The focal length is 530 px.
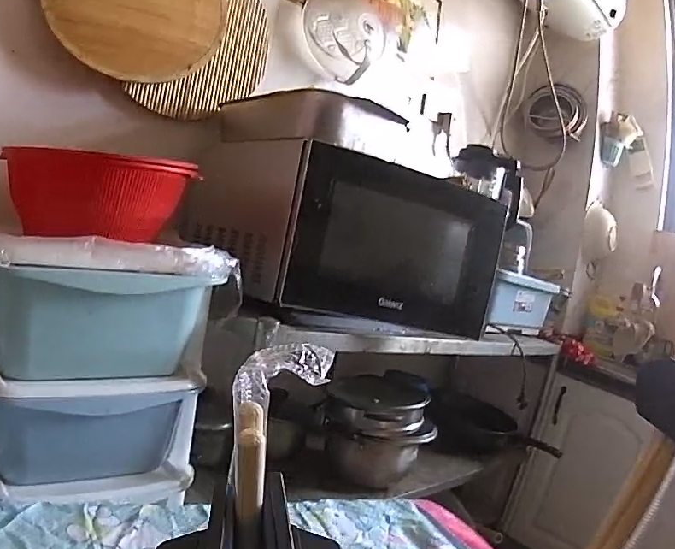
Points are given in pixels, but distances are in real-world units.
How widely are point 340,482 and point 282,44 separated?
0.964 metres

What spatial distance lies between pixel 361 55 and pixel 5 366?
1.004 metres

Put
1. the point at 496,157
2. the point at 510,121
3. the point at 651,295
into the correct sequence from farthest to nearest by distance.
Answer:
the point at 510,121
the point at 651,295
the point at 496,157

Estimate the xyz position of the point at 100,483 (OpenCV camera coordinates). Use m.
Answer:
(-0.323, 0.283, 0.630)

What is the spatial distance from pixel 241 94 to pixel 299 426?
0.714m

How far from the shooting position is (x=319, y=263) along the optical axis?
786mm

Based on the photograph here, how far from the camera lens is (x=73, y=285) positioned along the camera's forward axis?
534 millimetres

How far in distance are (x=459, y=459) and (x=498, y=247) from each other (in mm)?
691

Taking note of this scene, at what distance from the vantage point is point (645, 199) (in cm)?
186.1

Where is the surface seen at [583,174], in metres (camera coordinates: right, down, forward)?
(0.914, -0.396, 1.786)

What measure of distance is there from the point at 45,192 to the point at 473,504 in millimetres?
1498

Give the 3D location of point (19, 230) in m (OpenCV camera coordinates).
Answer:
(-0.486, -0.087, 0.714)

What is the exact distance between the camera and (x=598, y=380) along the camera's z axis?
145.8 centimetres

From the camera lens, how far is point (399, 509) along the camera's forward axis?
69.0 centimetres

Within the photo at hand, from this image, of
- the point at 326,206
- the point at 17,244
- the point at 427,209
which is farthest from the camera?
the point at 427,209

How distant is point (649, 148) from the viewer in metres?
1.855

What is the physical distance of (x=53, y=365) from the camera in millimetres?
557

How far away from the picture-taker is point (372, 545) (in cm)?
57.4

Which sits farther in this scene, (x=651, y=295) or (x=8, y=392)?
(x=651, y=295)

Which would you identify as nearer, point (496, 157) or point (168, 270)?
point (168, 270)

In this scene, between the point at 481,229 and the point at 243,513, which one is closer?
the point at 243,513

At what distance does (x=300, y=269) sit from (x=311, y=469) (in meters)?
0.506

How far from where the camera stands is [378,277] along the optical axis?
0.829 metres
